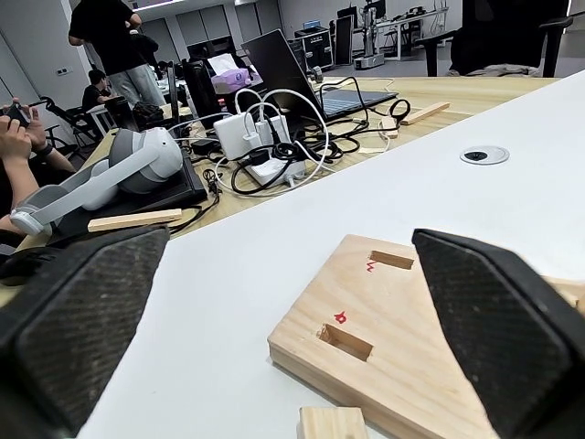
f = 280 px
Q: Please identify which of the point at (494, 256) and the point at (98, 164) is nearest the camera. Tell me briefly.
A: The point at (494, 256).
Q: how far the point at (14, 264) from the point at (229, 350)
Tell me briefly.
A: Approximately 39.3 cm.
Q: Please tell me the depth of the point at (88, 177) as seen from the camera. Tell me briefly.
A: About 60.4 cm from the camera.
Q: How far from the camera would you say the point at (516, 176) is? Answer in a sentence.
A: Its depth is about 34.5 cm.
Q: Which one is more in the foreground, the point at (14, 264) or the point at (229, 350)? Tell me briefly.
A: Should be the point at (229, 350).
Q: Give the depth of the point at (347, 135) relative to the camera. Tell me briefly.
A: 62.9 cm.
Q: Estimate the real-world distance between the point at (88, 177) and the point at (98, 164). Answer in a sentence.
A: My estimate is 10.1 cm.
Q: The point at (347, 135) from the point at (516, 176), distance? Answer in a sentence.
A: I'd say 35.2 cm.
